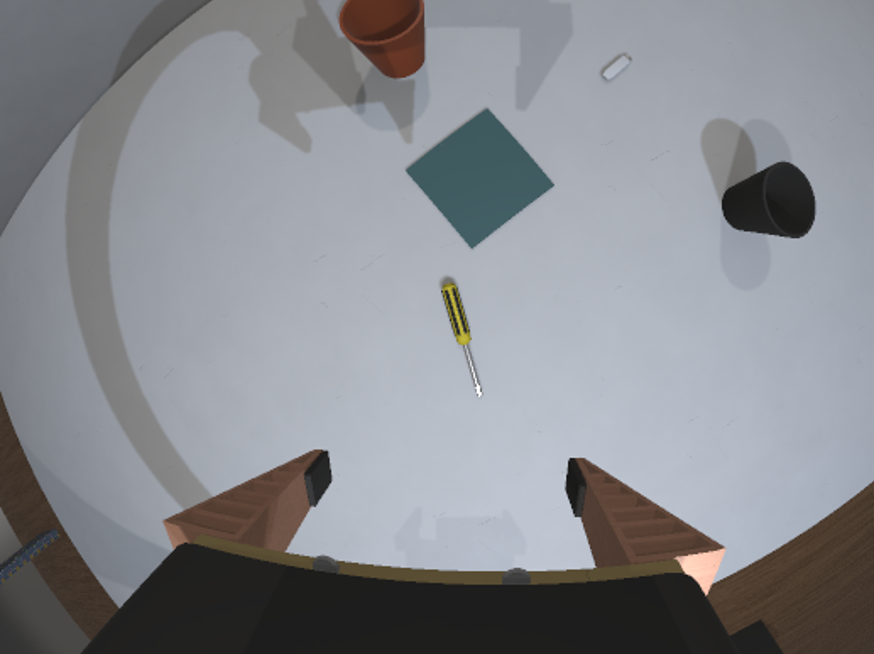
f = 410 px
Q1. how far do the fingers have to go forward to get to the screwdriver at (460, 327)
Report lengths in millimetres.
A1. 247 millimetres

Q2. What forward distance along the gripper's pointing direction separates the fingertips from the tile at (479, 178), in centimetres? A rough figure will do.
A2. 26 centimetres

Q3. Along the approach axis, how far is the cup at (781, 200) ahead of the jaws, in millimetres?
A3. 217 millimetres

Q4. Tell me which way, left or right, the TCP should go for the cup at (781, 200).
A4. right

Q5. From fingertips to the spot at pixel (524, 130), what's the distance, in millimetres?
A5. 328 millimetres

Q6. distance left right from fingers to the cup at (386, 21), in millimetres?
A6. left 76 millimetres

